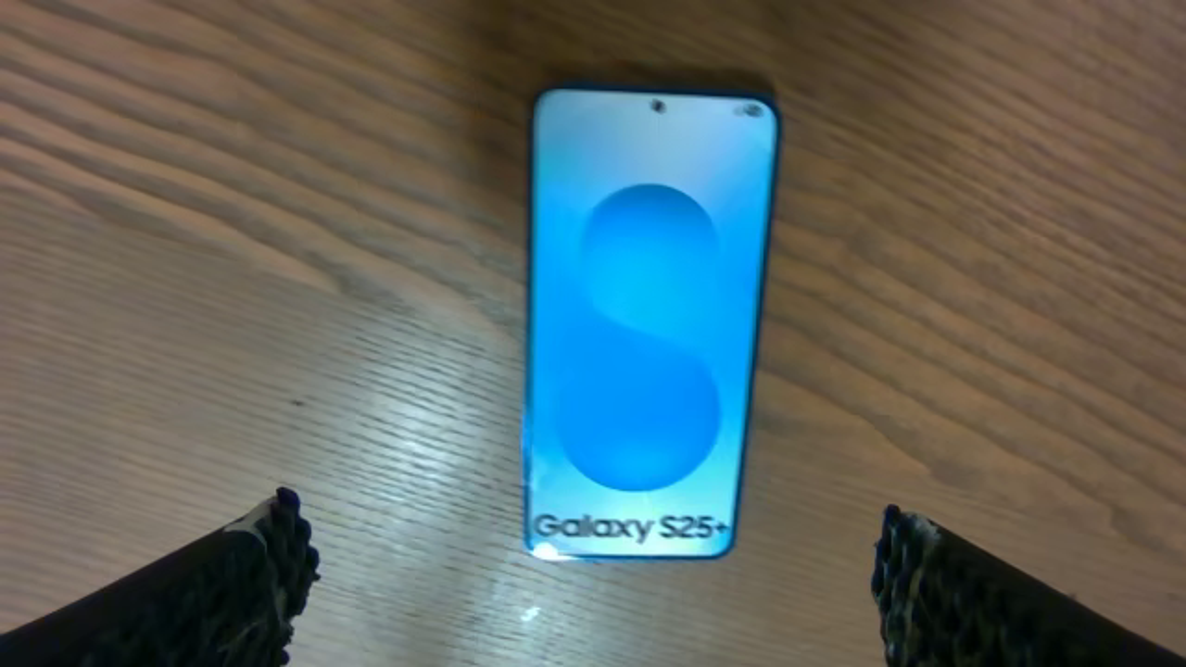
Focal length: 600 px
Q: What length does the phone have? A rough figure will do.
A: About 15cm.
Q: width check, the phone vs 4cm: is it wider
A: Yes.
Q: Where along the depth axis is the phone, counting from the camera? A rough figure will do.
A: About 18cm.
